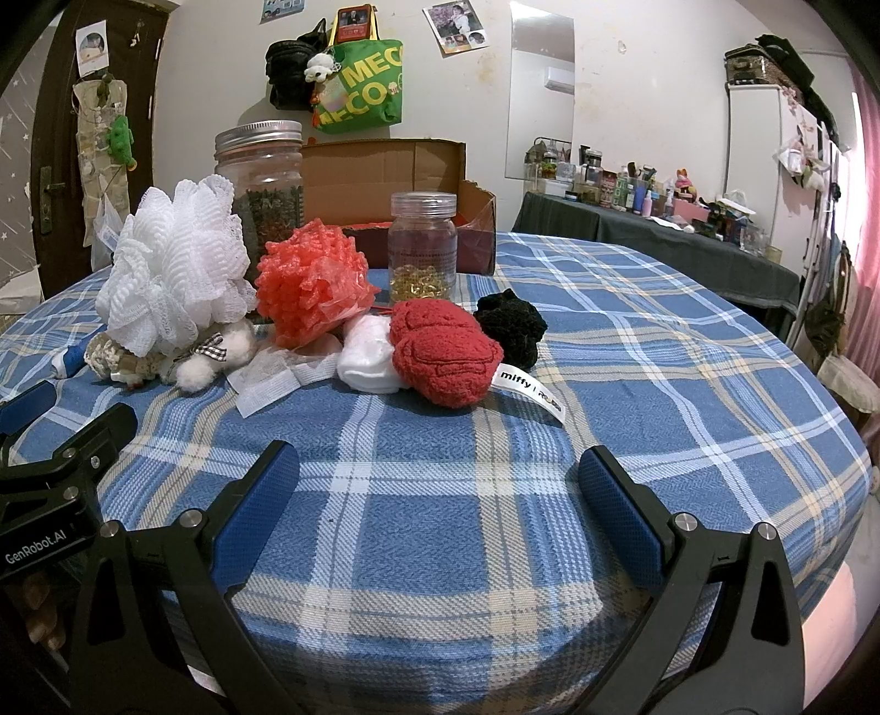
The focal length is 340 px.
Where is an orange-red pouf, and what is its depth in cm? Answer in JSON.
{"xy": [314, 286], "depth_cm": 12.7}
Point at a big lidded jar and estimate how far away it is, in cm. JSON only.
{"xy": [262, 187], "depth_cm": 15.6}
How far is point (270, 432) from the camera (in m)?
0.116
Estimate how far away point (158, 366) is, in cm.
13.4
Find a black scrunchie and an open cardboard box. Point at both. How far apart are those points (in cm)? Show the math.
Black scrunchie: pixel (512, 322), depth ≈ 15.5 cm
Open cardboard box: pixel (396, 182), depth ≈ 47.9 cm
Offset across the image ≈ 26.7 cm
Depth offset = 47.9 - 15.5 = 32.4 cm
Distance = √(offset across the image² + depth offset²) = √(26.7² + 32.4²) = 42.0 cm
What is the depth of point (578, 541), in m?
0.082
